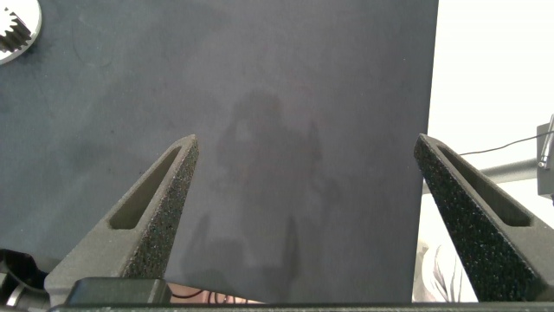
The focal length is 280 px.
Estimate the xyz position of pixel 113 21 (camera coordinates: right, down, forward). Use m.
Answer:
(-0.215, -0.174, 0.358)

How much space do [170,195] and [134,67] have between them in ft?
1.06

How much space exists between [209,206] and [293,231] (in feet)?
0.35

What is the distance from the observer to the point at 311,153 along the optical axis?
37.2cm

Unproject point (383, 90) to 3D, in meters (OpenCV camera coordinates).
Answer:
(0.154, -0.099, 0.420)

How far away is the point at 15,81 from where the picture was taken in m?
0.32

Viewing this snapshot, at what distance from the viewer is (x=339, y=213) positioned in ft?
1.19

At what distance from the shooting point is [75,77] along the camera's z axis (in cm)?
33.2

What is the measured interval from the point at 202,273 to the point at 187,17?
32.9cm

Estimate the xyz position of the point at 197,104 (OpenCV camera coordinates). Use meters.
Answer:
(-0.105, -0.066, 0.356)

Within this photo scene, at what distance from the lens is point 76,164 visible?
0.31 m

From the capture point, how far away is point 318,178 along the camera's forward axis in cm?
36.7

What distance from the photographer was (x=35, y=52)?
0.33m

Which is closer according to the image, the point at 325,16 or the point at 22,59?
the point at 22,59

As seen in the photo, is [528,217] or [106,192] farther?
[106,192]

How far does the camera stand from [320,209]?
1.175ft

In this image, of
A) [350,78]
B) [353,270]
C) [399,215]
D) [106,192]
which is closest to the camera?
[106,192]

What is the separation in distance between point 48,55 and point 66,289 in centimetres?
38.4

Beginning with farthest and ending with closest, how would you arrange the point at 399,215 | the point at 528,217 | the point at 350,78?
the point at 350,78 → the point at 399,215 → the point at 528,217

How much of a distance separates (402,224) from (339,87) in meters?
0.21

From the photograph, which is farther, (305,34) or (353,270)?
(305,34)

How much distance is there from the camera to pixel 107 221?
0.08 meters

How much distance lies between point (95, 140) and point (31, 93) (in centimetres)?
9.0
